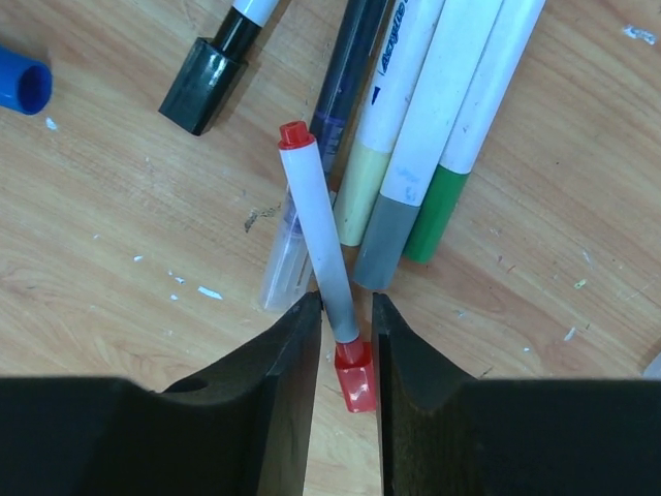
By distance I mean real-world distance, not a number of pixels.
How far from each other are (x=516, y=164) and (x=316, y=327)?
0.251 feet

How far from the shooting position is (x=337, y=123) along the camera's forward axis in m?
0.123

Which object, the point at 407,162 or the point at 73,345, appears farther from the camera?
the point at 73,345

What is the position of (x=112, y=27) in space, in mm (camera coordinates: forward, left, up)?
(125, 60, 60)

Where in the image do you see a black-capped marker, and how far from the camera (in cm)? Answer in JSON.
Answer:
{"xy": [203, 78], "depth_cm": 11.7}

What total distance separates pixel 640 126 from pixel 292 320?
11.3cm

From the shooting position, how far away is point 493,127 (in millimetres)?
126

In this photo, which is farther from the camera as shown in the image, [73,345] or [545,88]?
[73,345]

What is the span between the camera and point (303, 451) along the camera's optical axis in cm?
10.5

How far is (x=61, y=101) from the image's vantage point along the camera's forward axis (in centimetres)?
13.5

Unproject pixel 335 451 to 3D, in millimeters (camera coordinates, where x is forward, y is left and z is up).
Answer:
(188, -2, -86)

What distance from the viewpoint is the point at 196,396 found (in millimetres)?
67

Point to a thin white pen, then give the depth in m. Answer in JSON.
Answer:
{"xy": [315, 206], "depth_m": 0.121}

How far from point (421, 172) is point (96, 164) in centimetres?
10.0

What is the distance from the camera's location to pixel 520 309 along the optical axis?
15.1 cm

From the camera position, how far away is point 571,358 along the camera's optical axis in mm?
158

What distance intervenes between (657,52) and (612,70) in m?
0.012

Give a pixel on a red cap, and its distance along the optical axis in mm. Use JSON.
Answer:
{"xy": [355, 375], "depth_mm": 152}

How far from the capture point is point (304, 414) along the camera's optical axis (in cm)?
10.5

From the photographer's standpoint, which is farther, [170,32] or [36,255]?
[36,255]
